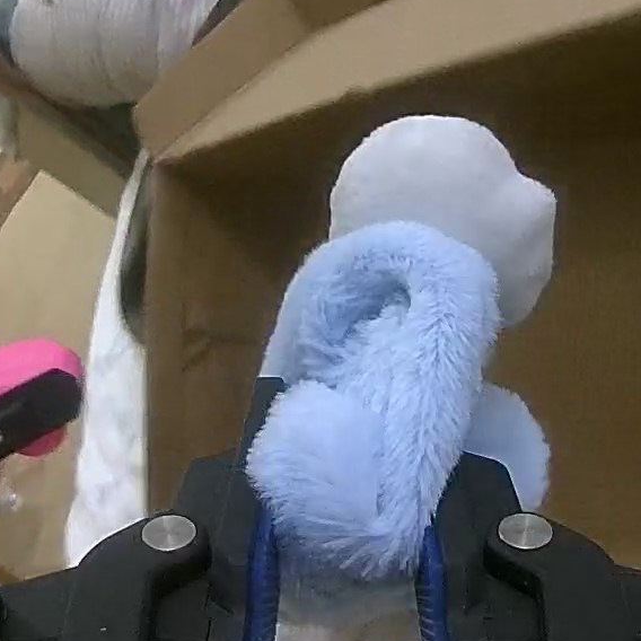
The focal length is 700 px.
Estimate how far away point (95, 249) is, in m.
1.663
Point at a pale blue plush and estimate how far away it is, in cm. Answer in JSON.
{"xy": [386, 322], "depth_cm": 10.9}
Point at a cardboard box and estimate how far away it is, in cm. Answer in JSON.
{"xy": [580, 1], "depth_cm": 22.9}
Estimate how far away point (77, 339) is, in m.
1.509
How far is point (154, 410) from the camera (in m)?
0.308
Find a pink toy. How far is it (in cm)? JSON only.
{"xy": [16, 362], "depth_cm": 22.5}
